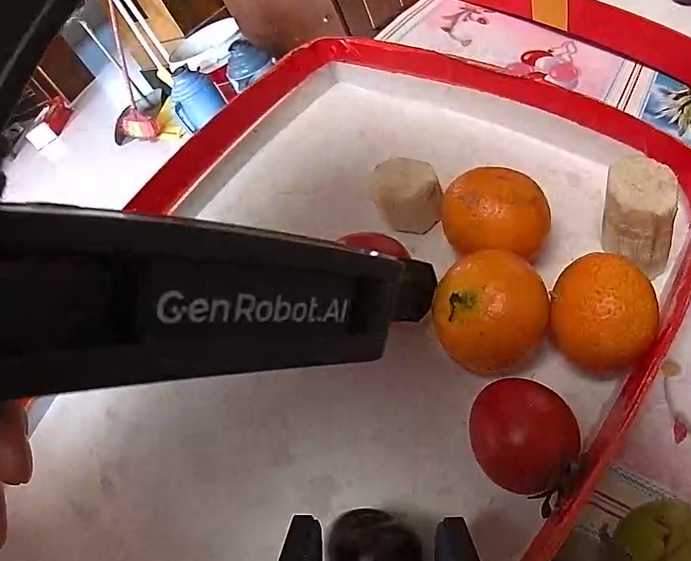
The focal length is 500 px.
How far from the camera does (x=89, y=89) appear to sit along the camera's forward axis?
2.935 m

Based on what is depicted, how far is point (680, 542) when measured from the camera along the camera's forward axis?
0.089 meters

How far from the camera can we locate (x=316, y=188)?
0.218m

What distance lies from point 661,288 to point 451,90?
0.127 metres

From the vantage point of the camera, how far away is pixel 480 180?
15.7cm

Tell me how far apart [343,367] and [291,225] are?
73mm

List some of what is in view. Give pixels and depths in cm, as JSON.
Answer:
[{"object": "dark plum", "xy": [376, 558], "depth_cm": 10.2}, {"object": "green fruit", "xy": [662, 546], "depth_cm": 9.1}]

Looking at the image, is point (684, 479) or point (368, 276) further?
point (684, 479)

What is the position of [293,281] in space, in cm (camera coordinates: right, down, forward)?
(-0.7, 0.0, 6.7)

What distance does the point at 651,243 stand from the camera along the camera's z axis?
0.141 m

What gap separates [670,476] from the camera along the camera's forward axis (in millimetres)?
118

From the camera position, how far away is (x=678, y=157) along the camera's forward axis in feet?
0.504

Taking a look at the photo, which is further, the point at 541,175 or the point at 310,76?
the point at 310,76

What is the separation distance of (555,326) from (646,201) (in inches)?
2.06

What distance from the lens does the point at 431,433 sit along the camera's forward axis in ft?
0.474

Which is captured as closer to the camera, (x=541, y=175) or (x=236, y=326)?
(x=236, y=326)

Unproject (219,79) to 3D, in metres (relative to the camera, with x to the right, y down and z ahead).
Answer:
(-0.417, -0.695, 1.544)

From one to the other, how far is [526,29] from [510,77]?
11.6cm
